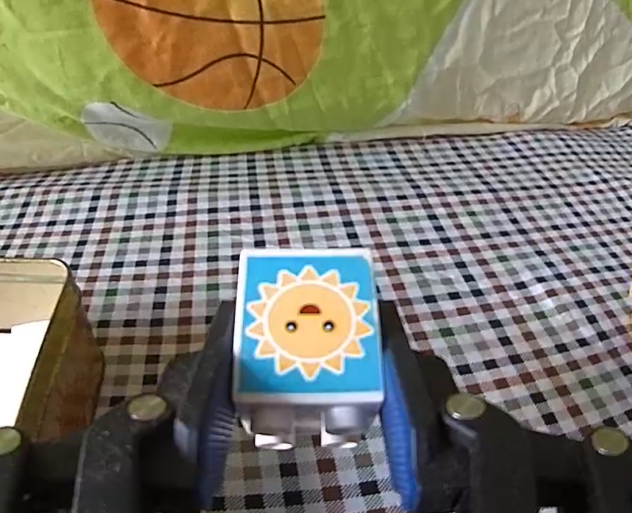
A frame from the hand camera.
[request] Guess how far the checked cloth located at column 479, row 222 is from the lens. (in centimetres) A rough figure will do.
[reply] 30
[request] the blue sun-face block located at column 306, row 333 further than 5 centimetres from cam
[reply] yes
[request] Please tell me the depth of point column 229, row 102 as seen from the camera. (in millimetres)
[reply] 317
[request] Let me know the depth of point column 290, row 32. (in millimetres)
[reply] 296
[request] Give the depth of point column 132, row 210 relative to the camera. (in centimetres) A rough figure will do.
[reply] 31
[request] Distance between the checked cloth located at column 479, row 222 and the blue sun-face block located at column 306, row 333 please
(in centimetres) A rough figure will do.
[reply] 23
